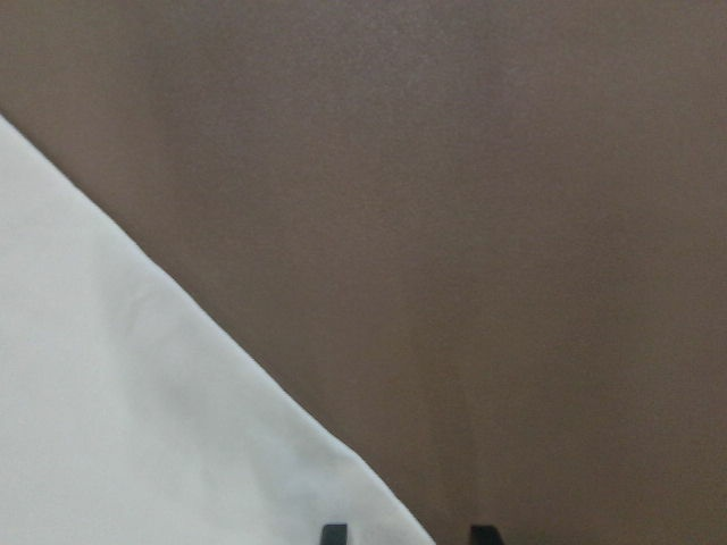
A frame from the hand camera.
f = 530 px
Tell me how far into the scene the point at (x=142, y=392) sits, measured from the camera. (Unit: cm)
16.3 centimeters
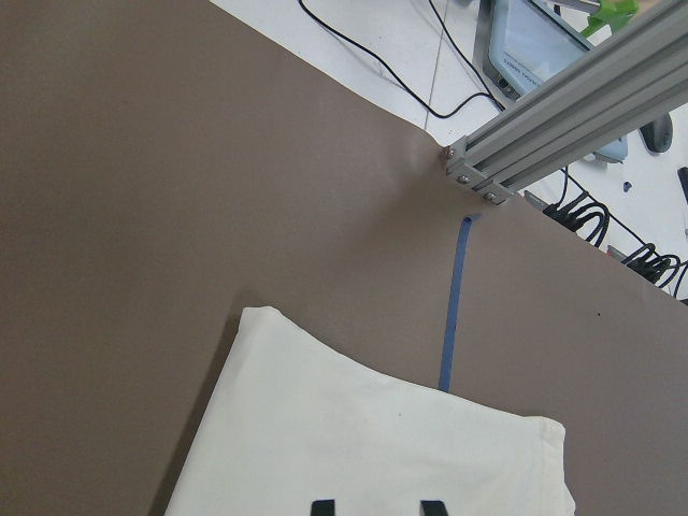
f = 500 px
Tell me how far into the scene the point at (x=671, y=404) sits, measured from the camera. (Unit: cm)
52.3 centimeters
